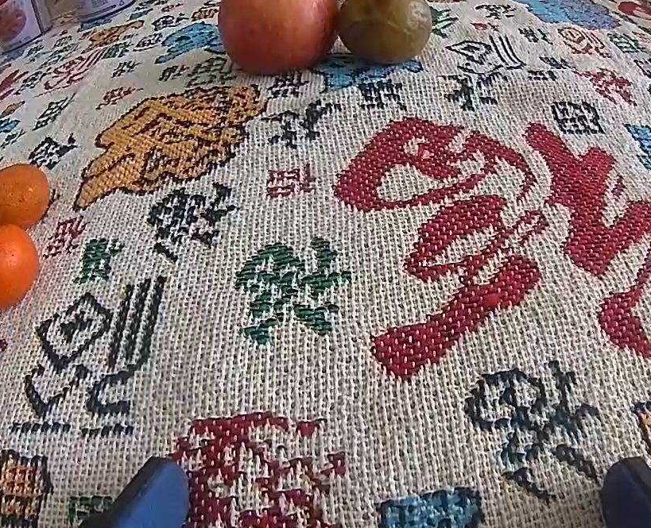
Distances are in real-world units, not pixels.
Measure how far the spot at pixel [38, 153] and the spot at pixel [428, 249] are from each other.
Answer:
They're about 8.7 inches apart.
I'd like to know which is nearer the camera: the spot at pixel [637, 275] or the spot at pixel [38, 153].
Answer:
The spot at pixel [637, 275] is in front.
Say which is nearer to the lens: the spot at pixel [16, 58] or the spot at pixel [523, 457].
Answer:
Looks like the spot at pixel [523, 457].
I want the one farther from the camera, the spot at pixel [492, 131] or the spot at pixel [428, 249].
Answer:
Looks like the spot at pixel [492, 131].
